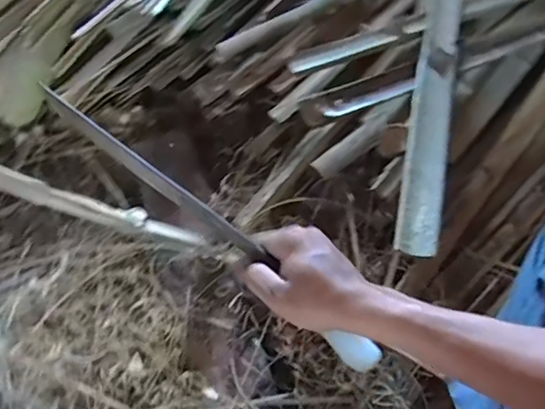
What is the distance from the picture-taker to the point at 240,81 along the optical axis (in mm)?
974

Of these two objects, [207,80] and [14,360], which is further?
[207,80]

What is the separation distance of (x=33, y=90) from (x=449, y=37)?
862 mm

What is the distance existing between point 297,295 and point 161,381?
45.8 centimetres

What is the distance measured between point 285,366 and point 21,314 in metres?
0.455

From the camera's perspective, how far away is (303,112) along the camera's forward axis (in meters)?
0.759

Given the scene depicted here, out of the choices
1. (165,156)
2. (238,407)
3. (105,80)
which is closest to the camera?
(238,407)

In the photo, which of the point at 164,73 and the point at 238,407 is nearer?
the point at 238,407

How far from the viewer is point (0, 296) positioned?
2.971 feet

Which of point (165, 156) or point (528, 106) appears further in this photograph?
point (165, 156)

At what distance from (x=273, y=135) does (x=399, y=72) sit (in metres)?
0.305

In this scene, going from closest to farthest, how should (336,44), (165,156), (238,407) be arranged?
(238,407)
(336,44)
(165,156)

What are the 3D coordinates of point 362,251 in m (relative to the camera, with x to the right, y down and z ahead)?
(0.136, 0.072, 0.826)

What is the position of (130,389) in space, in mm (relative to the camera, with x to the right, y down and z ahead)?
(-217, 283, 830)

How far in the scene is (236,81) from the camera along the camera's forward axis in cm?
97.8

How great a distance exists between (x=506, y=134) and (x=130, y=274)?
0.661 metres

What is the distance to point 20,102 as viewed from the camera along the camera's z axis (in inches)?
45.89

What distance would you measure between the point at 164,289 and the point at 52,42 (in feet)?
2.020

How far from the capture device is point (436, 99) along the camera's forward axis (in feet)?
2.426

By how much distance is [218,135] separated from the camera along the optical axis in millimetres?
1086

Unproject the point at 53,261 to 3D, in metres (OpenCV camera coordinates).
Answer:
(-0.376, 0.098, 0.934)

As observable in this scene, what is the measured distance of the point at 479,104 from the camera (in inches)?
35.26

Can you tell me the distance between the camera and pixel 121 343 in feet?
2.799
